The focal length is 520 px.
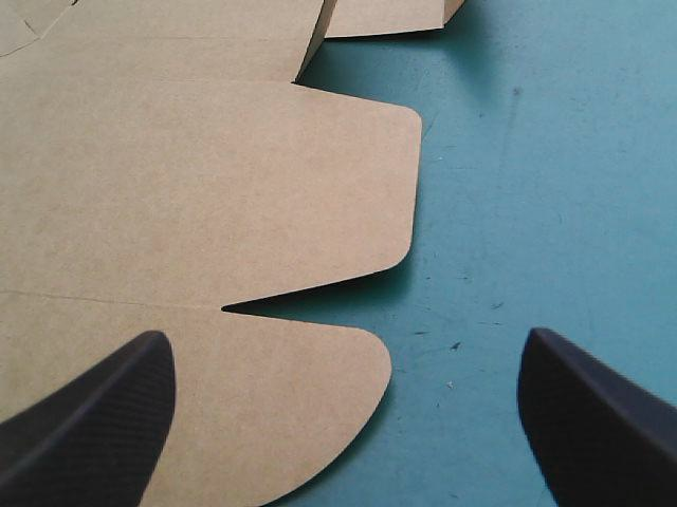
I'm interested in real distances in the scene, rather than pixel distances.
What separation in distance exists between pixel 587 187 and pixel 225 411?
0.247 meters

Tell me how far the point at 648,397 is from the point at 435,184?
0.255 metres

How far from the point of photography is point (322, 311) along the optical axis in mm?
285

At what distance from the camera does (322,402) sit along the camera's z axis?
0.822ft

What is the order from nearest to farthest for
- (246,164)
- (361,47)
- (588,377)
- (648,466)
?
(648,466)
(588,377)
(246,164)
(361,47)

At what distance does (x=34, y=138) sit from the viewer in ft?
1.290

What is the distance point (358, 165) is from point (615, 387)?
10.69 inches

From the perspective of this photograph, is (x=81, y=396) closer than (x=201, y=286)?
Yes

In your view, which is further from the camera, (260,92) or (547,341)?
(260,92)

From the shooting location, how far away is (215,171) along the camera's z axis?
1.171 feet

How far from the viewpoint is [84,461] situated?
0.083 metres

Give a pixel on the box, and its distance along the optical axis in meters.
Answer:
[189,180], 0.354 meters

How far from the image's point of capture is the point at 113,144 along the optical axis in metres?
0.384

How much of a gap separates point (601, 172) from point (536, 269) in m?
0.090

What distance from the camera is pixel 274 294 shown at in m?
0.290

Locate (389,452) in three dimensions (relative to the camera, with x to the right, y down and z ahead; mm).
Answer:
(24, 101, 236)

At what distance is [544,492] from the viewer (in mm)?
221

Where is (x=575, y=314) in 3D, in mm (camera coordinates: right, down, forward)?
(123, 44, 272)
